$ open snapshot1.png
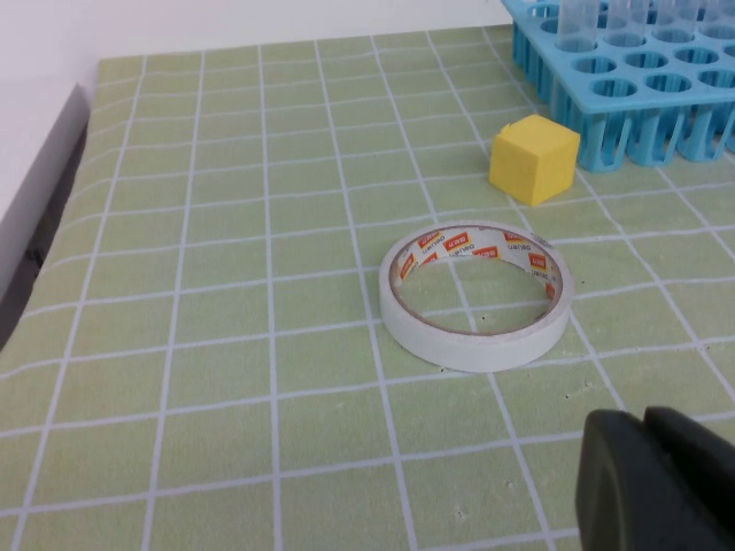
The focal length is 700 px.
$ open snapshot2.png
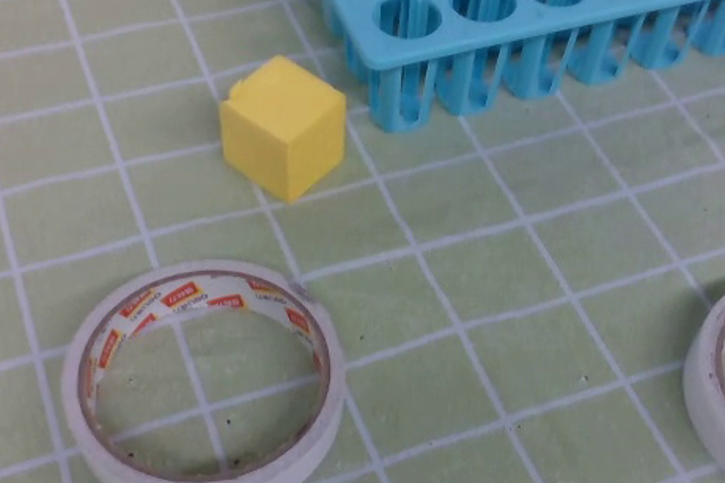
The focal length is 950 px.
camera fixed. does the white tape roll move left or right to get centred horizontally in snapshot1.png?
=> Left
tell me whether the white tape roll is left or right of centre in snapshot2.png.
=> Left
